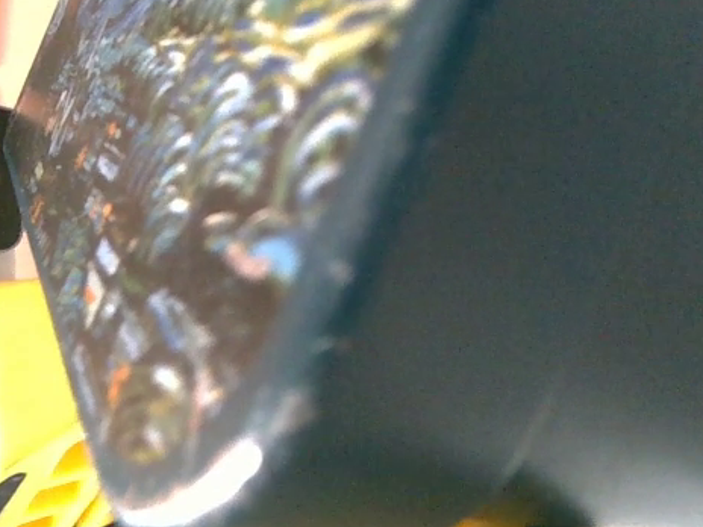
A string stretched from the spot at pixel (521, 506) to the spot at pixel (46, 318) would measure 82 millimeters.
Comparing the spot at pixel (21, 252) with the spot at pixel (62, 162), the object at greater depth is the spot at pixel (21, 252).
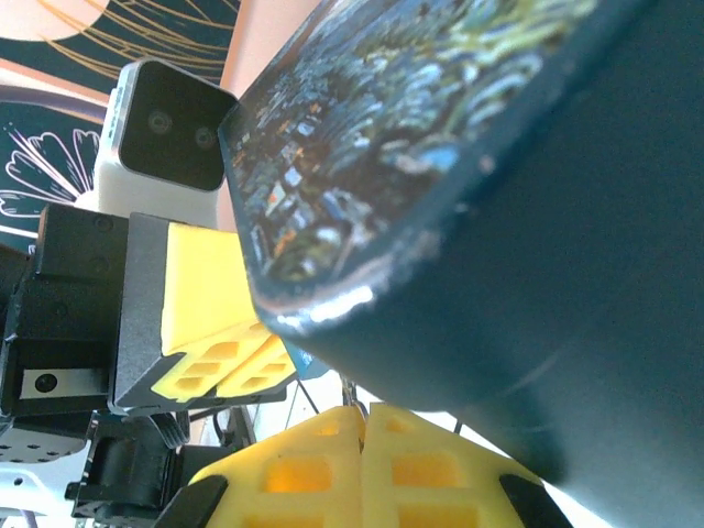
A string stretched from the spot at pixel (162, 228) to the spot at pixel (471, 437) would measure 140 millimeters.
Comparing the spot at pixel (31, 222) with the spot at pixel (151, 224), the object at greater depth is the spot at pixel (31, 222).
